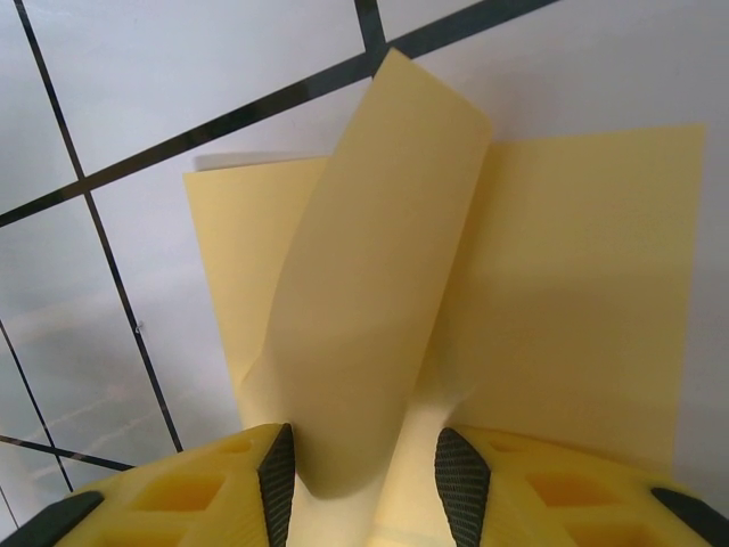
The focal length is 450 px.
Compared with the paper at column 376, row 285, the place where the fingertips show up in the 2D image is lower.
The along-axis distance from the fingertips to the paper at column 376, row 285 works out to 0.2 inches.
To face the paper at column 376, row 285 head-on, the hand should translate 0.0 inches right and 1.3 inches up.
